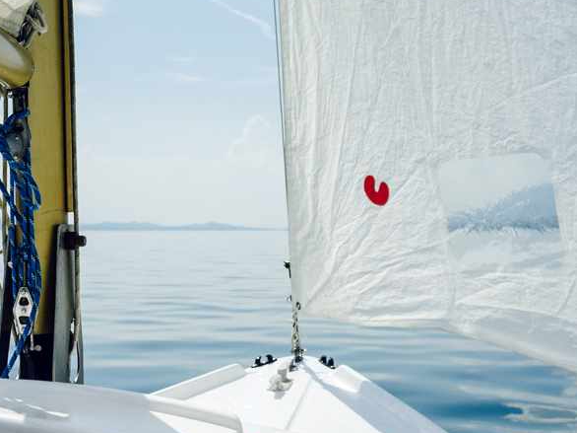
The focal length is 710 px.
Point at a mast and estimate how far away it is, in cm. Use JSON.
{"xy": [51, 184], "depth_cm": 154.0}
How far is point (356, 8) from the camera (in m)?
2.12
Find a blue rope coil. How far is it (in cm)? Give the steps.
Pixel: (20, 222)
Opposite edges: (10, 115), (10, 371)
Apparent size = 371 - 115 = 256 px
Physical size ≈ 49.6 cm
Distance from the camera = focal length * physical size / apparent size = 710 * 49.6 / 256 = 137.6 cm
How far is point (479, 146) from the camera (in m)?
1.82
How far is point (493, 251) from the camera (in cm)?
181.2
